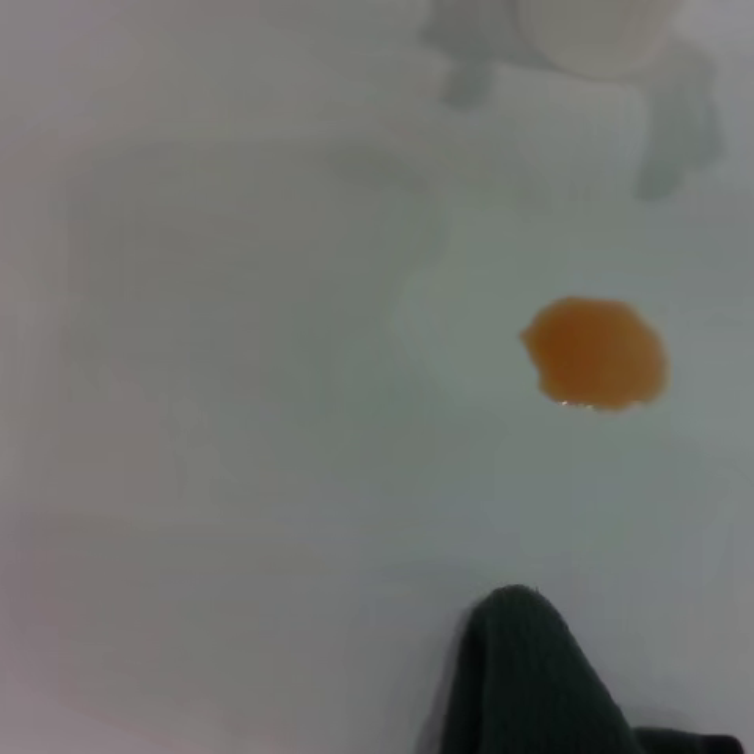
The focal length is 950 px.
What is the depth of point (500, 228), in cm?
28.6
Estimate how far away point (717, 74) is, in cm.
33.7
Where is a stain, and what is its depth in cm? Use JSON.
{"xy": [597, 354], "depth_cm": 27.0}
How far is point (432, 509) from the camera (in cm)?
23.8
